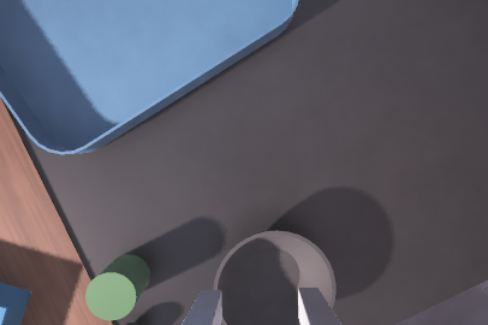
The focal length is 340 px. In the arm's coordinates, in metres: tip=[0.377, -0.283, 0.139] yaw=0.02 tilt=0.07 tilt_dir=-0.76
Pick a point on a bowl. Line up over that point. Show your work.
Bowl: pixel (271, 288)
Where the gripper would land: (248, 209)
Error right in the image ≈ 0.017 m
Error up in the image ≈ -0.067 m
Image right, in the arm's axes = (cos(yaw), sin(yaw)) = (cos(0.02), sin(0.02)) = (1.000, 0.020)
Image up, in the arm's axes = (-sin(yaw), cos(yaw)) = (-0.020, 1.000)
Move = error right × image right + error up × image up = 0.017 × (1.000, 0.020) + (-0.067) × (-0.020, 1.000) = (0.018, -0.067) m
New position = tip + move = (0.377, -0.283) + (0.018, -0.067) = (0.395, -0.350) m
Length of the move = √(0.018² + (-0.067)²) = 0.069 m
Already lined up (within 0.02 m)? 0.069 ≥ 0.02, so no
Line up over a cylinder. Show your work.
Cylinder: pixel (118, 288)
Where the gripper would land: (248, 209)
Error right in the image ≈ -0.095 m
Error up in the image ≈ -0.046 m
Image right, in the arm's axes = (cos(yaw), sin(yaw)) = (cos(0.02), sin(0.02)) = (1.000, 0.020)
Image up, in the arm's axes = (-sin(yaw), cos(yaw)) = (-0.020, 1.000)
Move = error right × image right + error up × image up = -0.095 × (1.000, 0.020) + (-0.046) × (-0.020, 1.000) = (-0.094, -0.048) m
New position = tip + move = (0.377, -0.283) + (-0.094, -0.048) = (0.283, -0.331) m
Length of the move = √((-0.094)² + (-0.048)²) = 0.106 m
Already lined up (within 0.02 m)? 0.106 ≥ 0.02, so no
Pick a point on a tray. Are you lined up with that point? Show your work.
Tray: pixel (113, 21)
Where the gripper would land: (248, 209)
Error right in the image ≈ -0.102 m
Error up in the image ≈ 0.151 m
Image right, in the arm's axes = (cos(yaw), sin(yaw)) = (cos(0.02), sin(0.02)) = (1.000, 0.020)
Image up, in the arm's axes = (-sin(yaw), cos(yaw)) = (-0.020, 1.000)
Move = error right × image right + error up × image up = -0.102 × (1.000, 0.020) + 0.151 × (-0.020, 1.000) = (-0.105, 0.149) m
New position = tip + move = (0.377, -0.283) + (-0.105, 0.149) = (0.272, -0.134) m
Length of the move = √((-0.105)² + 0.149²) = 0.182 m
Lined up (within 0.02 m)? 0.182 ≥ 0.02, so no
